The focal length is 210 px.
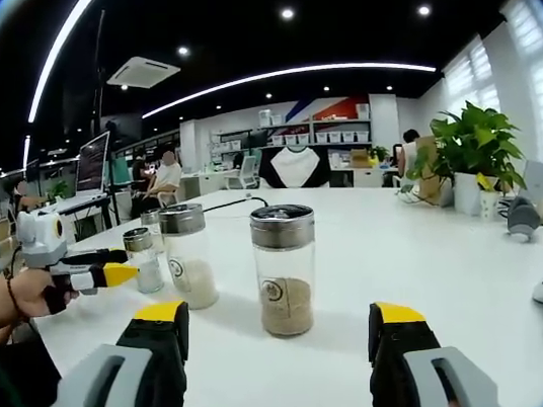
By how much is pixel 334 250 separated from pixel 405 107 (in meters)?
5.460

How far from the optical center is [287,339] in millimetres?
175

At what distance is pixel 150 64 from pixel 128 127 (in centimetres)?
129.1

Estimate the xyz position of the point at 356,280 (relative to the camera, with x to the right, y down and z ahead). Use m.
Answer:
(0.115, 0.106, 0.263)

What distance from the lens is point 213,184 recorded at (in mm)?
3597

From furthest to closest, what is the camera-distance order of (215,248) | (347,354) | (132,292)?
(215,248), (132,292), (347,354)

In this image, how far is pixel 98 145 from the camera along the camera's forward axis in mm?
636

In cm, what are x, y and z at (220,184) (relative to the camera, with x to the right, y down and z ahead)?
(-88.5, -32.7, 363.0)

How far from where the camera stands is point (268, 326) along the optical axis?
183 millimetres

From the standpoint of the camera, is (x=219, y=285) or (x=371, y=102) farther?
(x=371, y=102)

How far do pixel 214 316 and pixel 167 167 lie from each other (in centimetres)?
248.9

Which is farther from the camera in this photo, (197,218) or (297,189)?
(297,189)

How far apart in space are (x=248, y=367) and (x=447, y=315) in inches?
8.42

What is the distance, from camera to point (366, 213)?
23.07 inches

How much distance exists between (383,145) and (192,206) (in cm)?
503.1

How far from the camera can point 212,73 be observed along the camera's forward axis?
352.2 cm

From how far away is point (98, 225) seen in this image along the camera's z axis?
1.667 meters

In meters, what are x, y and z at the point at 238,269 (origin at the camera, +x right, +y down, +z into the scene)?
(-0.053, 0.106, 0.329)

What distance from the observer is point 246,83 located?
4.537 meters

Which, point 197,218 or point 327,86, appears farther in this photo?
point 327,86

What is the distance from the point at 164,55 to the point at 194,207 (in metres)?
3.263

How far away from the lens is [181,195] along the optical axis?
3.693 m

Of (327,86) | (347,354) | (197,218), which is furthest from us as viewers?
(327,86)
